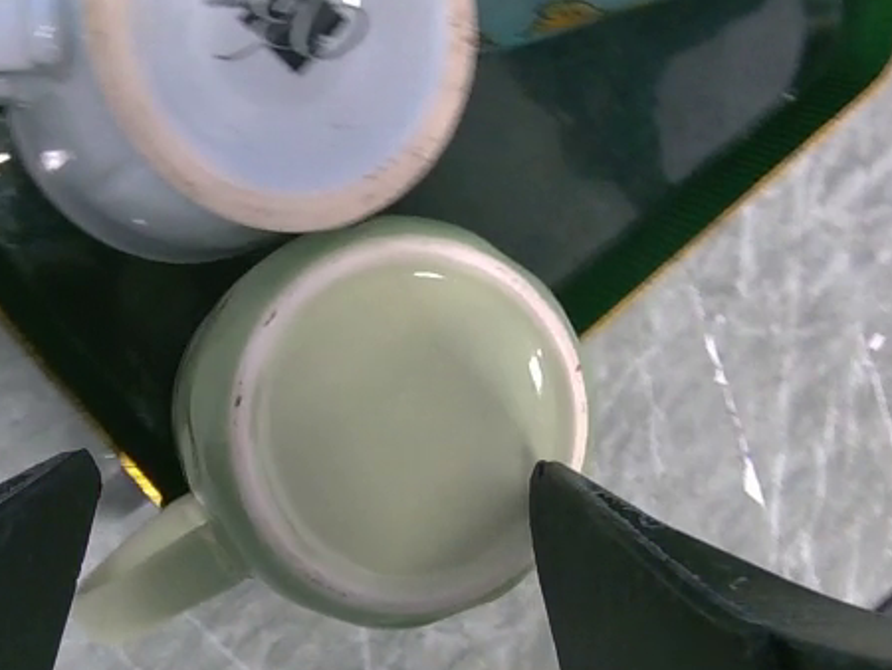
Operator: The white mug located at (226, 78) stays put while the tray located at (613, 137) is moved to it. Is that move closer to the camera or farther from the camera?
Robot: closer
Operator: Horizontally, is the gripper to the left or right of the tray located at (613, 137) in the frame?
Robot: left
Operator: To drag the tray located at (613, 137) across to the pale green mug located at (375, 389), does it go up or down in the image?
Robot: down
Operator: To put the white mug located at (226, 78) where the tray located at (613, 137) is, should it go right or left in the photo?
Robot: right
Operator: Locate the tray located at (613, 137) first; is the pale green mug located at (375, 389) on its left or right side in the image?
Robot: left
Operator: Tell me whether the pale green mug located at (375, 389) needs to go down or up in the image to reach the white mug located at (226, 78).
Robot: up
Operator: From the camera's point of view, does the pale green mug located at (375, 389) need to move closer or farther to get to the tray located at (613, 137)?
Robot: farther
